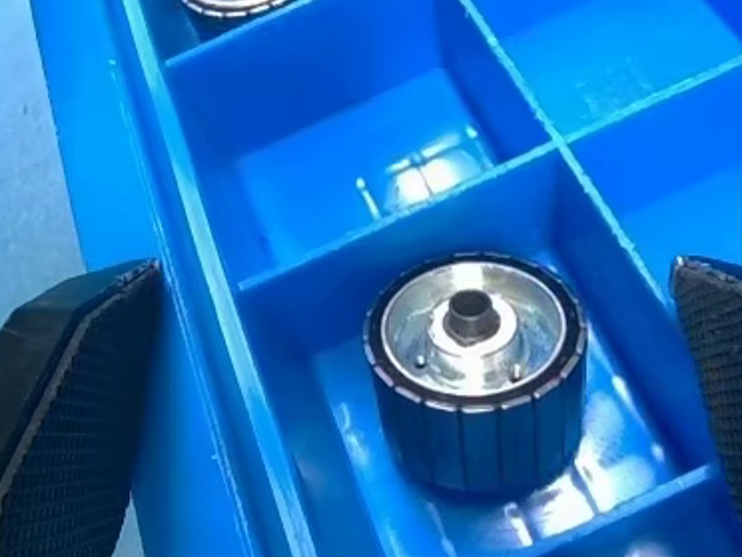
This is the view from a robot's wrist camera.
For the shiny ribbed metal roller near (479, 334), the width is 2.9cm.
